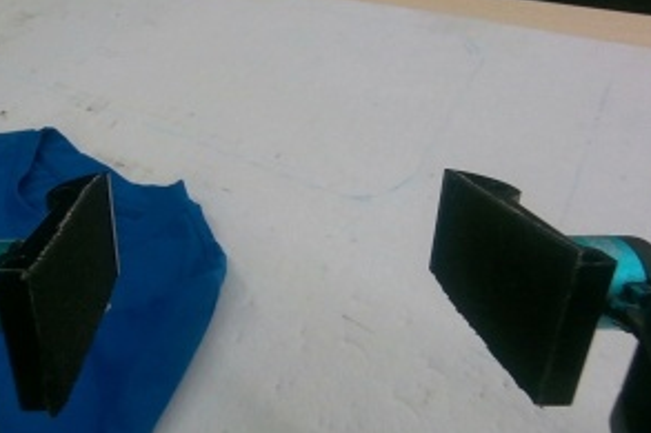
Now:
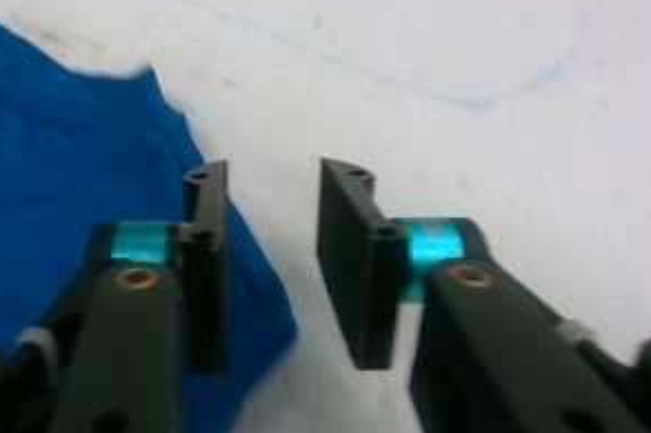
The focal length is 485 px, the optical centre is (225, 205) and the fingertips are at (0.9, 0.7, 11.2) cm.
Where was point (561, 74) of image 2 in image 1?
[410, 182]
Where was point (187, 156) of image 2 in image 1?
[201, 227]
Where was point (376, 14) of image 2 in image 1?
[311, 151]
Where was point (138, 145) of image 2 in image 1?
[174, 221]
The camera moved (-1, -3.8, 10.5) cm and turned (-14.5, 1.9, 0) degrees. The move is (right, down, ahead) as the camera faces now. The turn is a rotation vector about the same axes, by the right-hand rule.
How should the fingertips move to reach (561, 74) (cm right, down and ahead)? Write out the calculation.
Match in image 1: (410, 182)
Lens distortion: small
Without the rotation = (410, 182) rotated by (14.5, -1.9, 0) degrees = (400, 56)
Parallax in x = 400 - 561 = -161 px
Pixels from centre = 400 - 225 = 175 px
Depth = (focal length * move right - pixels from centre * move ahead) / parallax = (485 * (-1) - 175 * 10.5) / (-161) = (-485 - 1837.5) / (-161) = -2322.5 / (-161) = 14.4 cm
Right of the camera: about 10.1 cm
Down from the camera: about -4.0 cm
From the fingertips = (right, down, depth) - fingertips = (10.1, -4.0, 14.4) - (0.9, 0.7, 11.2) = (9.2, -4.7, 3.2) cm
Between the fingers? no
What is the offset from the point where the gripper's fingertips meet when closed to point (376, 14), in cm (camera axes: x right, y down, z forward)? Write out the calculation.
Match in image 1: (311, 151)
Lens distortion: small
Without the rotation = (311, 151) rotated by (14.5, -1.9, 0) degrees = (299, 21)
Parallax in x = 299 - 376 = -77 px
Pixels from centre = 299 - 225 = 74 px
Depth = (focal length * move right - pixels from centre * move ahead) / parallax = (485 * (-1) - 74 * 10.5) / (-77) = (-485 - 777) / (-77) = -1262 / (-77) = 16.4 cm
Right of the camera = (x - centre x) * depth / focal length = (376 - 225) * 16.4 / 485 = 5.1 cm
Down from the camera = (y - centre y) * depth / focal length = (14 - 205) * 16.4 / 485 = -6.5 cm
From the fingertips = (right, down, depth) - fingertips = (5.1, -6.5, 16.4) - (0.9, 0.7, 11.2) = (4.2, -7.2, 5.2) cm
Between the fingers? no
